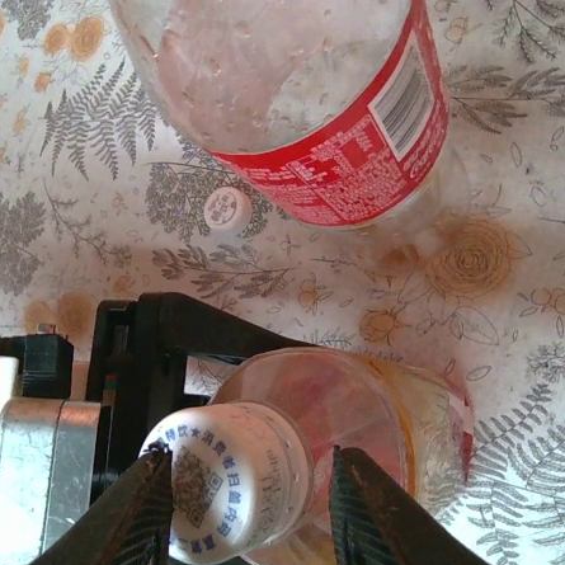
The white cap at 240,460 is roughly 3.0 cm across.
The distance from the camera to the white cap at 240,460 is 9.0 cm.
